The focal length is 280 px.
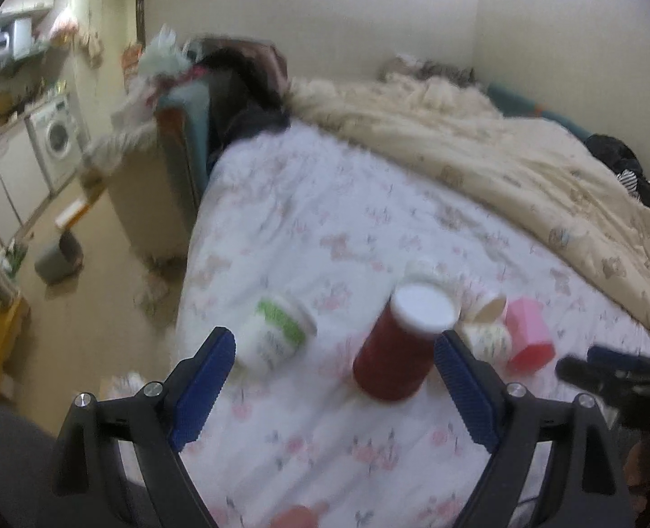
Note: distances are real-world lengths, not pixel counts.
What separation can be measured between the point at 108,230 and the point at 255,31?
137.1cm

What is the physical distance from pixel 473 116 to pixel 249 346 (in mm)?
1202

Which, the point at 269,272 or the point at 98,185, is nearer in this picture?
the point at 269,272

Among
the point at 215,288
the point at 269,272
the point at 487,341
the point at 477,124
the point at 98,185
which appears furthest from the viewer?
the point at 477,124

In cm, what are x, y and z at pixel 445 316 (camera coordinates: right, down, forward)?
(9.5, 4.2, 20.5)

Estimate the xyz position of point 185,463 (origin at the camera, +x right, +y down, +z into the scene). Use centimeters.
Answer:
(-12.4, 17.5, 17.5)

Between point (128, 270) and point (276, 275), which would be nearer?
point (276, 275)

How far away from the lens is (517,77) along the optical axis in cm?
101.5

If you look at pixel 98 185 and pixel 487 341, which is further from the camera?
pixel 98 185

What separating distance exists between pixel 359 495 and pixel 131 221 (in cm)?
99.8

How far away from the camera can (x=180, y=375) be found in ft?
0.254

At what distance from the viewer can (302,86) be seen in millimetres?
986

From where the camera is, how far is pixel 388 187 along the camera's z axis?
58.7cm

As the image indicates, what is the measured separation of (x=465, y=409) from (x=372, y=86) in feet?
4.739

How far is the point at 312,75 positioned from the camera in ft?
4.440

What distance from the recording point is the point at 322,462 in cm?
21.1

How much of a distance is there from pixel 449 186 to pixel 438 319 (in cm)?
49.5

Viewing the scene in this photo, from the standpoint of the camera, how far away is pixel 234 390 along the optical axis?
0.255m

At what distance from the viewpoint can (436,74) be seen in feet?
4.119

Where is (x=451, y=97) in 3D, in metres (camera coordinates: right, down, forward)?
(0.565, -0.747, 0.997)

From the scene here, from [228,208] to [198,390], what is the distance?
17.29 inches

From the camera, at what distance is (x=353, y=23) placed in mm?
1153

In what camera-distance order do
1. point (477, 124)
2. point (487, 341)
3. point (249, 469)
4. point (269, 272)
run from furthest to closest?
point (477, 124) > point (269, 272) > point (487, 341) > point (249, 469)
